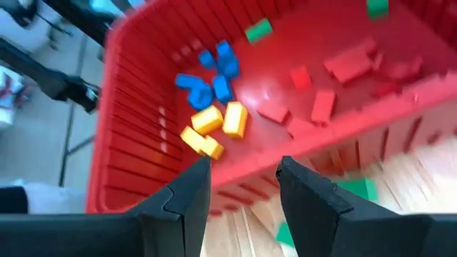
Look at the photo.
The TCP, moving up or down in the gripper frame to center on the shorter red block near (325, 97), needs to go 0.04 meters down.
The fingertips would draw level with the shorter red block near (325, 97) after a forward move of 0.31 meters.
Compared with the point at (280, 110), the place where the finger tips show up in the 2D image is lower.
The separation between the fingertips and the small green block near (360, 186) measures 0.27 meters.
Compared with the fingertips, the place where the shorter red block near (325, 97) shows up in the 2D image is higher.
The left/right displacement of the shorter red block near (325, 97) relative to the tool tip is 0.17 meters right.
